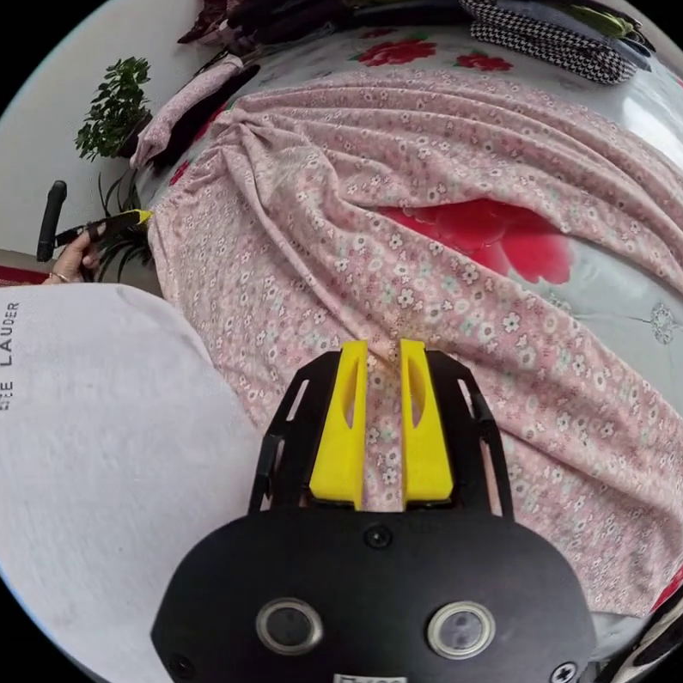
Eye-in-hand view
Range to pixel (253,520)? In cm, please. 4.7
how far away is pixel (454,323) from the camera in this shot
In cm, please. 14.0
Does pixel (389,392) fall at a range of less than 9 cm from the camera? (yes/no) no
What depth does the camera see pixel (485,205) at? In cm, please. 14.4
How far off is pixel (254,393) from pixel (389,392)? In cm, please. 12.5
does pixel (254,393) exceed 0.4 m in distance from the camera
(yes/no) no
